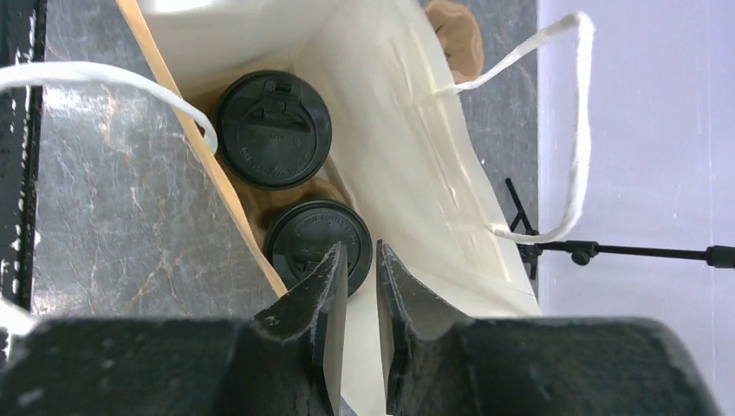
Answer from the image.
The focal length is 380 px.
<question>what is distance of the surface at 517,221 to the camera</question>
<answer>60.8 centimetres.</answer>
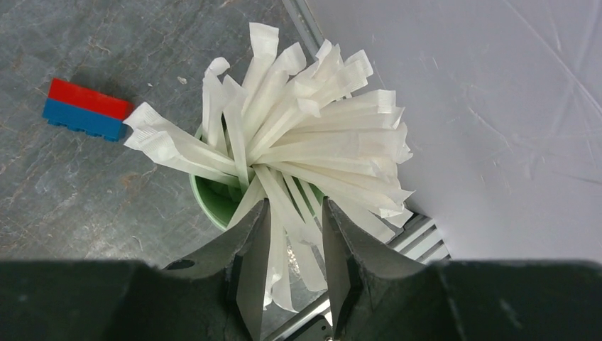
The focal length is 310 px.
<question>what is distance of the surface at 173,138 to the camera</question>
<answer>15.2 centimetres.</answer>
